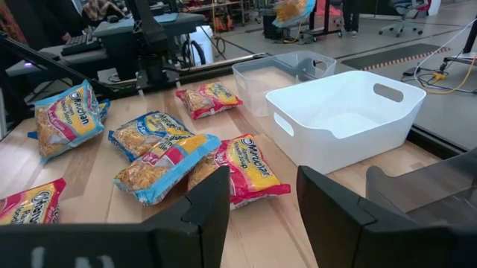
If the white bin seen at (x=340, y=123) were picked up and set down at the red-edged packet seen at (x=28, y=208), which way would it have moved across the image: left or right?
Answer:
Left.
To reach the red-edged packet seen at (x=28, y=208), which is stationary, would the white bin seen at (x=340, y=123) move closer to the camera or farther from the camera?
Answer:
Closer.
To put the white bin seen at (x=340, y=123) at the red-edged packet seen at (x=28, y=208), which way in the frame must it move? Answer with up or down.
Answer:
Down.
